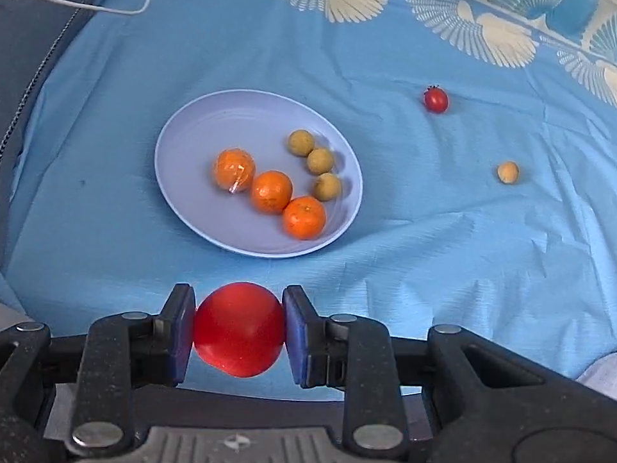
In the real scene, the orange fruit located at 270,190 and the blue cloth located at 534,265 are separated by 0.297 m, point to point.
Relative to the camera, the small red tomato located at 238,326 sits at a depth of 0.128 m.
The true width of the orange fruit located at 270,190 is 0.037 m.
In this image, the depth of the blue cloth located at 534,265 is roughly 0.431 m.
